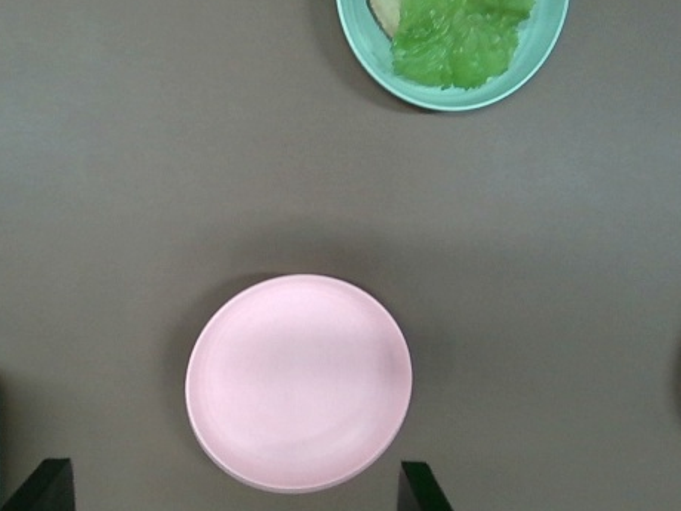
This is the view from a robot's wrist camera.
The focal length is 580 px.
For the pink plate @ (301,366), the width is 0.198 metres.
In the real scene, the pink plate @ (301,366) and the blue plate @ (370,43) are separated by 0.280 metres, point to point.
Relative to the camera, the blue plate @ (370,43) sits at a depth of 0.466 metres.
